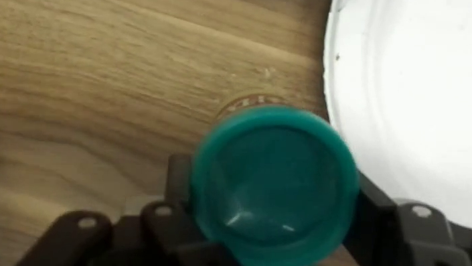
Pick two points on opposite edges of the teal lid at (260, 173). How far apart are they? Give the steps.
Physical size ~ 5.0 cm
Endpoints: (214, 127), (335, 248)
Apparent size = sqrt((335 - 214)**2 + (248 - 127)**2) = 171 px
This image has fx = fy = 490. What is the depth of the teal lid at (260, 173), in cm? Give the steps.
Depth = focal length * physical size / apparent size = 490 * 5.0 / 171 = 14.3 cm
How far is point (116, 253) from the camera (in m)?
0.11
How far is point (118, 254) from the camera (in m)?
0.11
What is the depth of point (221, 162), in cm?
14.8
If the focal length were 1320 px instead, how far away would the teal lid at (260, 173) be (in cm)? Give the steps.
Depth = focal length * physical size / apparent size = 1320 * 5.0 / 171 = 38.6 cm
